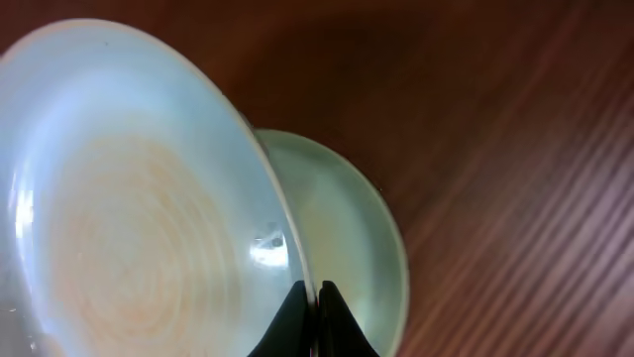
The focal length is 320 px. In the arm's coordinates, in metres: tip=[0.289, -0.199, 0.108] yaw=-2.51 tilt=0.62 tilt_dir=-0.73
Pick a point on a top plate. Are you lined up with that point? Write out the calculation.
Top plate: at (151, 243)
Where the gripper would land, going straight down: (340, 261)
Gap right in the picture ≈ -0.064 m
Gap up in the picture ≈ 0.013 m
Picture right, in the arm's axes = (cos(yaw), sin(yaw)) = (cos(-2.51), sin(-2.51)) = (-0.807, -0.590)
Picture up, in the arm's axes = (-sin(yaw), cos(yaw)) = (0.590, -0.807)
Move = gap right * picture right + gap up * picture up = -0.064 * (-0.807, -0.590) + 0.013 * (0.590, -0.807) = (0.059, 0.027) m
Target = tip + move = (0.289, -0.199) + (0.059, 0.027) = (0.348, -0.172) m
Distance to move = sqrt(0.059^2 + 0.027^2) = 0.065 m
Lined up (within 0.02 m)? 0.065 >= 0.02, so no
